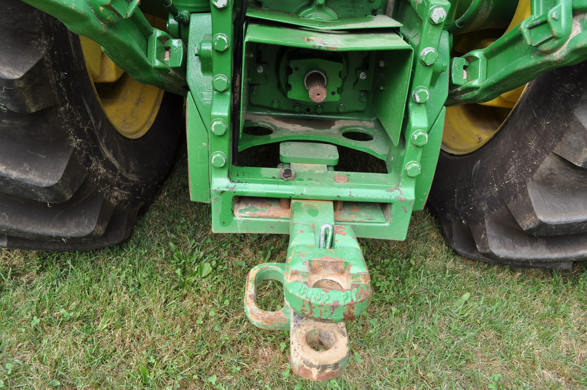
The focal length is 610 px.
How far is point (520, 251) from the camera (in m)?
1.51
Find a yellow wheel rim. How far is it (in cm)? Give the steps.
Position in the image: (121, 93)
Opposite edges: (80, 37), (148, 130)
Size in pixels = √((148 − 80)² + (130 − 37)²) = 115 px
Physical size ≈ 30.6 cm
Depth = focal length × physical size / size in pixels = 610 × 30.6 / 115 = 162.3 cm
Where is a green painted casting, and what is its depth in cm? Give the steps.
Position in the image: (308, 153)
Opposite edges: (279, 151), (337, 155)
Size in pixels = √((337 − 279)² + (155 − 151)²) = 58 px
Physical size ≈ 13.9 cm
Depth = focal length × physical size / size in pixels = 610 × 13.9 / 58 = 146.2 cm
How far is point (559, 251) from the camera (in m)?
1.49
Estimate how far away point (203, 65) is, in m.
1.39
